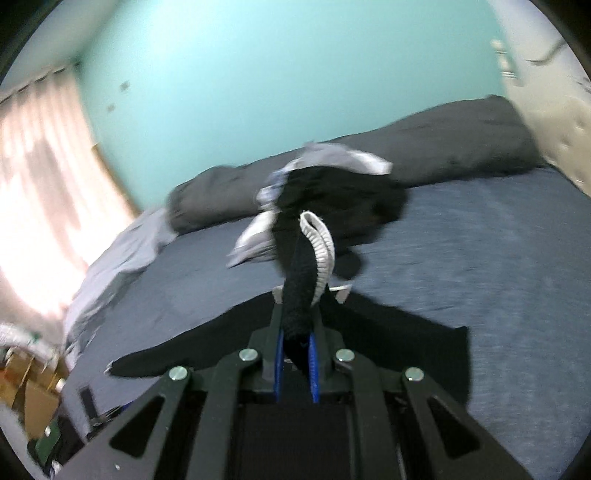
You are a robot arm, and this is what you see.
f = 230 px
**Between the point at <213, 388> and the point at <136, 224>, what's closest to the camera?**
point at <213, 388>

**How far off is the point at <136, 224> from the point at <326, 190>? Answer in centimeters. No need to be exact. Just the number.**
140

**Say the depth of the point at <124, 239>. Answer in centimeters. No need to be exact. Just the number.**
121

